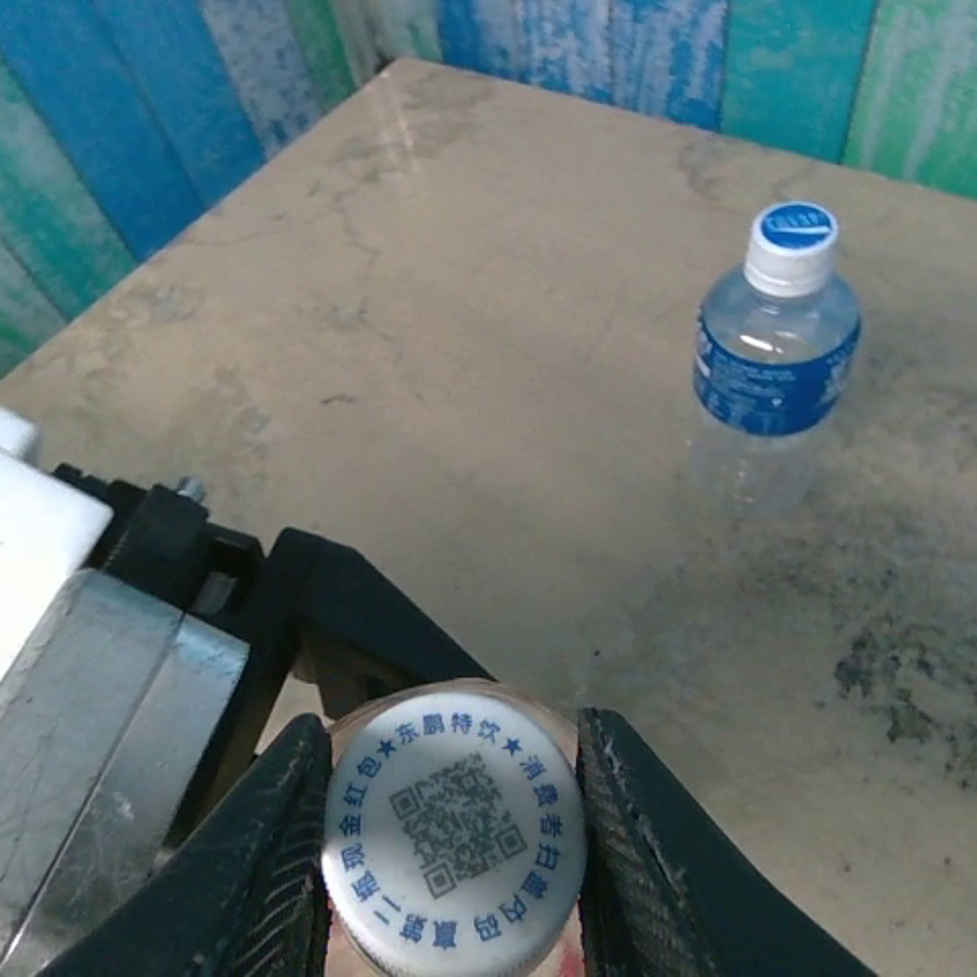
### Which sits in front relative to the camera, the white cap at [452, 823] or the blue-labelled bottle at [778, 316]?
white cap

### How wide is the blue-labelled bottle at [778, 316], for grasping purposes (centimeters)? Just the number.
6.1

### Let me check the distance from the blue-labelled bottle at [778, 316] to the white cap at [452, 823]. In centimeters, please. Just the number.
27.9

